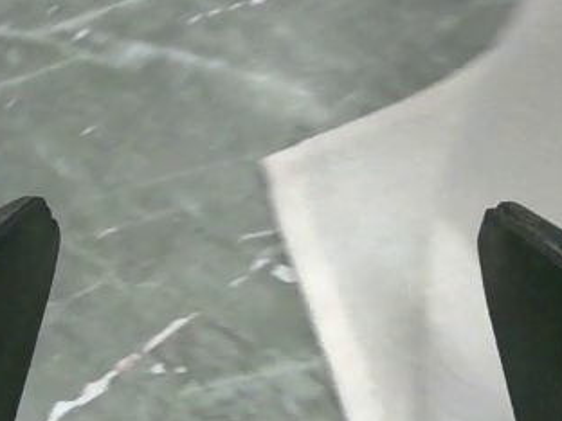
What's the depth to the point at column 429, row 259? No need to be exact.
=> Estimated at 12 inches.
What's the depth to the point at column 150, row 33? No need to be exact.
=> Estimated at 14 inches.
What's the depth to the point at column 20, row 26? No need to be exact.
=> Estimated at 14 inches.
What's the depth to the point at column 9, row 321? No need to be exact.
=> Estimated at 5 inches.
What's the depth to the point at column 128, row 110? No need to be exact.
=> Estimated at 13 inches.
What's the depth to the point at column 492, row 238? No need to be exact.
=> Estimated at 5 inches.
